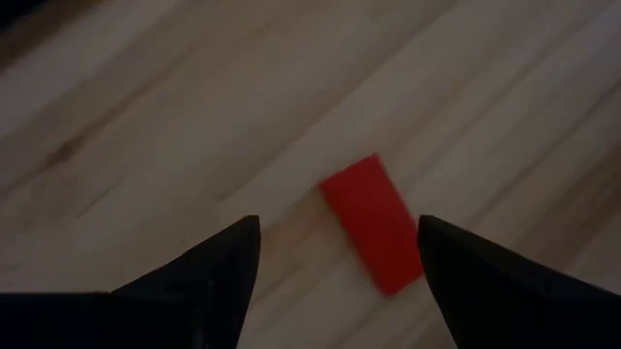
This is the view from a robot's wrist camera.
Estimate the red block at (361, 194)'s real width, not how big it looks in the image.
1.2 inches
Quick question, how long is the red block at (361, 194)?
2.5 inches
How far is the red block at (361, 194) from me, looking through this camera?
6.1 inches
